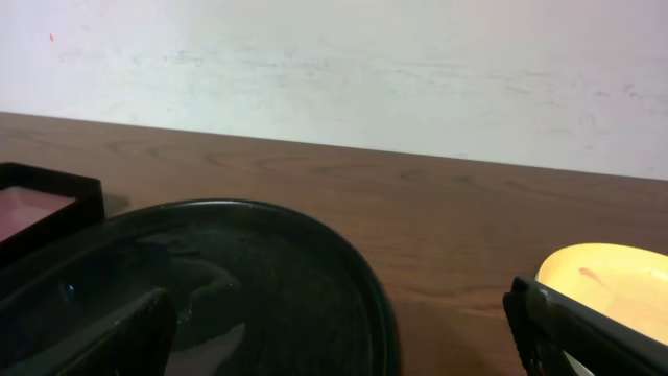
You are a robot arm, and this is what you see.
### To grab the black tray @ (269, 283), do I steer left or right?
left

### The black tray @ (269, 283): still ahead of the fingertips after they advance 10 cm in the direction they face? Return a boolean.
true

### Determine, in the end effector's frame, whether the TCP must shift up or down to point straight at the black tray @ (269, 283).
down

